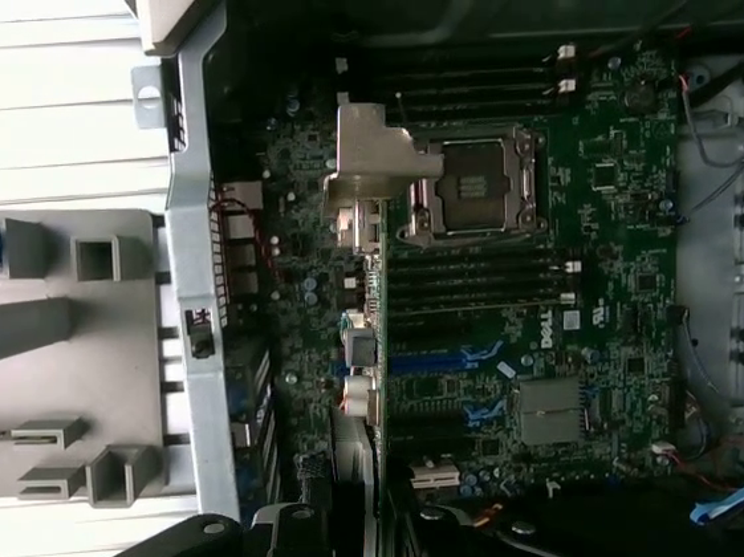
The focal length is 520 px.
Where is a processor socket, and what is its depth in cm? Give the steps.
Pixel: (478, 179)
Endpoints: (412, 194), (533, 180)
Size in the image = √((533 - 412)² + (194 - 180)²) = 122 px
Real size ≈ 8.2 cm
Depth = focal length × real size / size in the image = 520 × 8.2 / 122 = 35.0 cm
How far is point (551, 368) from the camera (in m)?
0.37
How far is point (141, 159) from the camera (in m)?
0.36
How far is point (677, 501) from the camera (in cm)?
33.7
